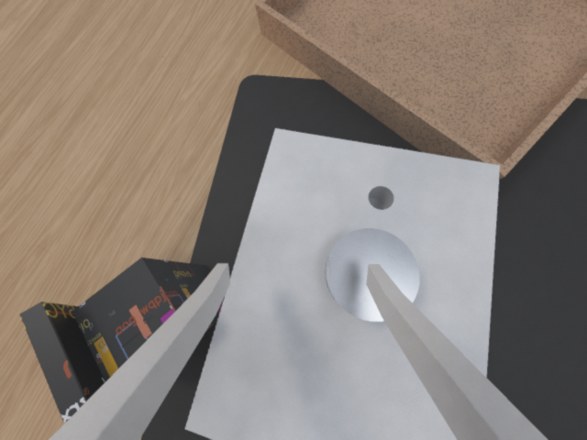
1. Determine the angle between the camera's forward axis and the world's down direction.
15 degrees
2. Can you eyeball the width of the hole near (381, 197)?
0.7 in
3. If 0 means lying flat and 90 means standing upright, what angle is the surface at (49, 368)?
17 degrees
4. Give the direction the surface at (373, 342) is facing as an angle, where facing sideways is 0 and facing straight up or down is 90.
90 degrees
